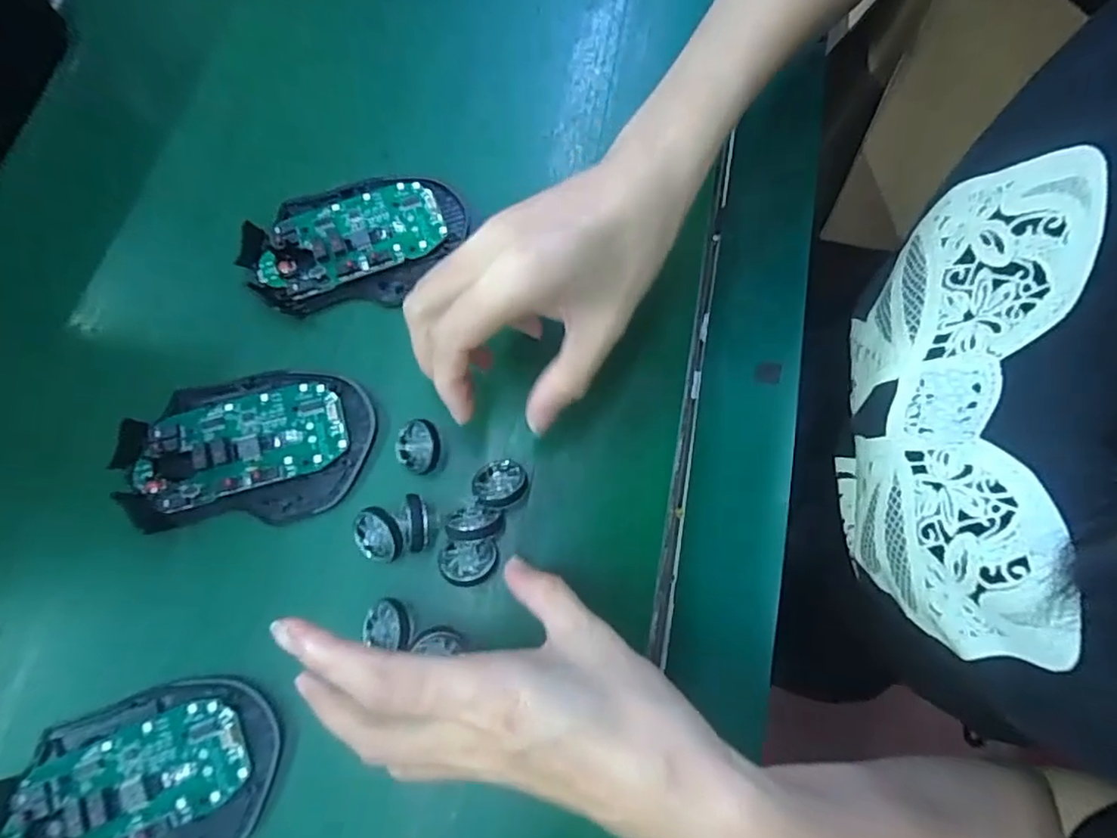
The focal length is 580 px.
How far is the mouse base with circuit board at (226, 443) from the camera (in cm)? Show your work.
Edges: (111, 458), (375, 439)
Actual size ≈ 12.8 cm
Apparent size = √((375 − 111)² + (458 − 439)²) = 265 px
Depth = focal length × actual size / apparent size = 580 × 12.8 / 265 = 28.0 cm
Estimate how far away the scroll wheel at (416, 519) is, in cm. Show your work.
Edges: (415, 493), (418, 552)
Actual size ≈ 2.8 cm
Apparent size = √((418 − 415)² + (552 − 493)²) = 59 px
Depth = focal length × actual size / apparent size = 580 × 2.8 / 59 = 27.5 cm
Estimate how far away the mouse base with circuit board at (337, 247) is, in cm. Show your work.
Edges: (237, 257), (467, 234)
Actual size ≈ 12.3 cm
Apparent size = √((467 − 237)² + (257 − 234)²) = 231 px
Depth = focal length × actual size / apparent size = 580 × 12.3 / 231 = 30.9 cm
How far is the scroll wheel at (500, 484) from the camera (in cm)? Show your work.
Edges: (471, 484), (529, 484)
Actual size ≈ 2.8 cm
Apparent size = 529 − 471 = 58 px
Depth = focal length × actual size / apparent size = 580 × 2.8 / 58 = 28.0 cm
